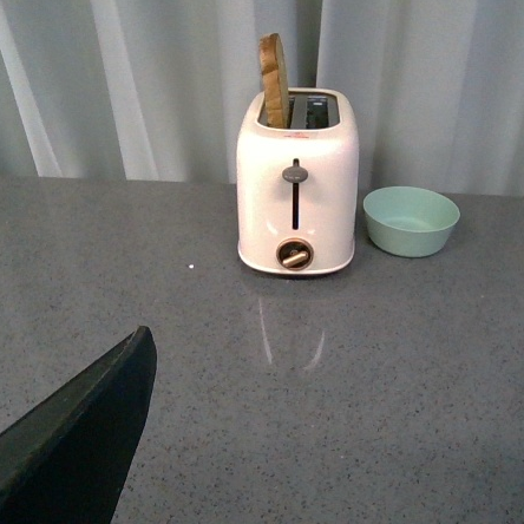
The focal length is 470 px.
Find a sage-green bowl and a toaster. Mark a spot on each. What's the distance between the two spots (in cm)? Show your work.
Sage-green bowl: at (413, 220), depth ~ 64.9 cm
Toaster: at (295, 170), depth ~ 43.7 cm
Difference across the image ~ 16.5 cm
Depth difference = 64.9 - 43.7 = 21.2 cm
Distance = sqrt(difference across the image**2 + depth difference**2) = sqrt(16.5**2 + 21.2**2) = 26.9 cm
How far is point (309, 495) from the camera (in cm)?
32.0
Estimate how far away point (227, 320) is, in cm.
47.5
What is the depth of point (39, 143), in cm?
72.7
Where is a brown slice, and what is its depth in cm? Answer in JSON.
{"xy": [269, 45], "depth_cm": 48.5}
